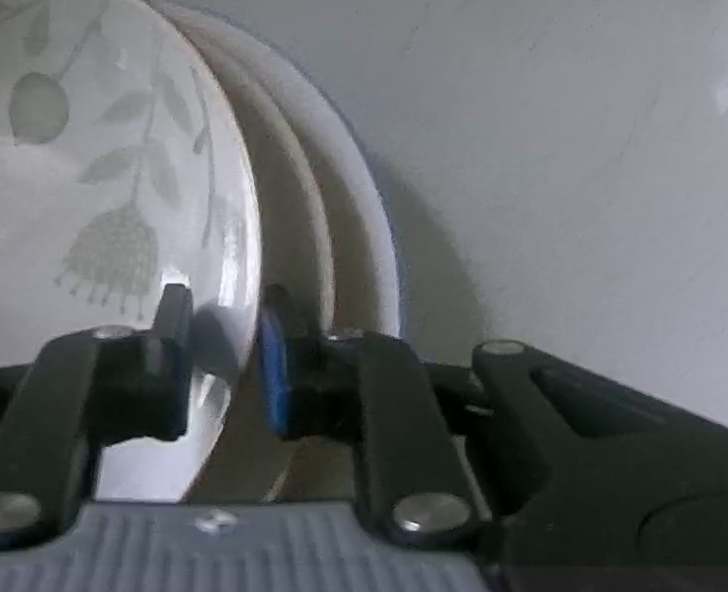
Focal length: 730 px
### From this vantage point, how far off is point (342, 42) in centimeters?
Along the camera's viewing axis, point (342, 42) is 22 centimeters out.

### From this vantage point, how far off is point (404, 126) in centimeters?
Along the camera's viewing axis, point (404, 126) is 22 centimeters out.

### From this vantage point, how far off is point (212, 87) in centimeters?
Along the camera's viewing axis, point (212, 87) is 14 centimeters out.

